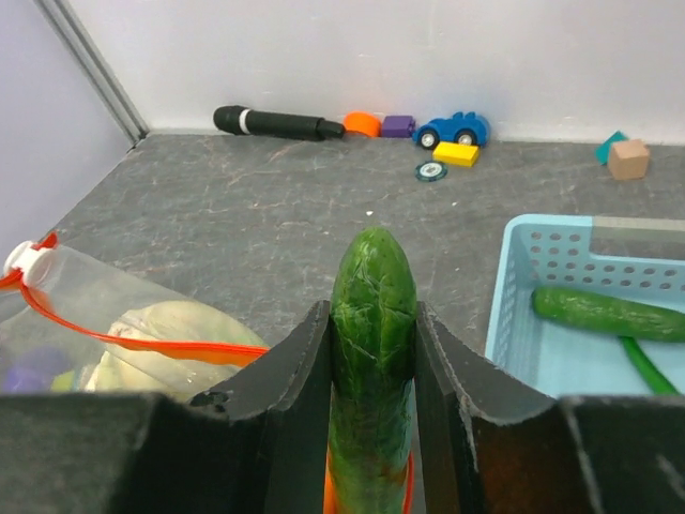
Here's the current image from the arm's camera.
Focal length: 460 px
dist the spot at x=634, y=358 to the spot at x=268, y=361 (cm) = 34.0
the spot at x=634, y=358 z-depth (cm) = 33.3
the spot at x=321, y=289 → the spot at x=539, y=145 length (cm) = 31.9
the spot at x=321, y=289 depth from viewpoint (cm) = 47.8
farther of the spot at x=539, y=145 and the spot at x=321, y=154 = spot at x=321, y=154
